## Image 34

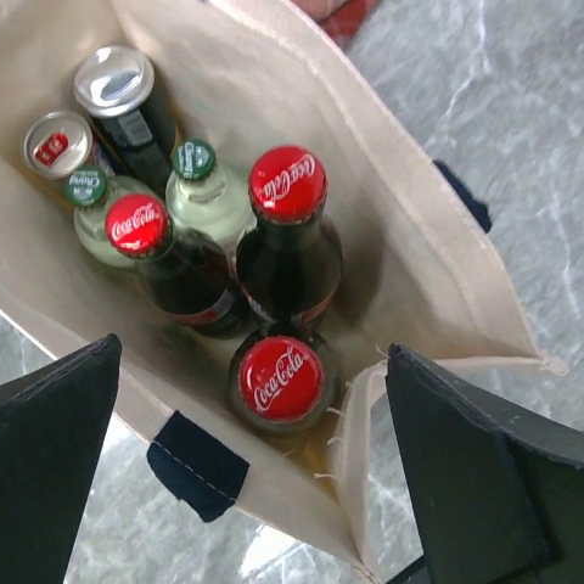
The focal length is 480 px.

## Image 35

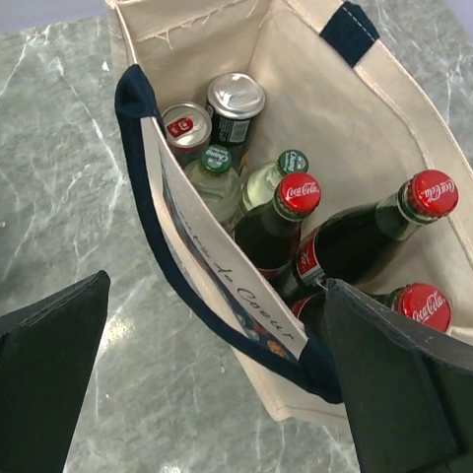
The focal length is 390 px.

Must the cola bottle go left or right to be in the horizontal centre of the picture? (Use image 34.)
right
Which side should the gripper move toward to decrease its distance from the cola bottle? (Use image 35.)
right
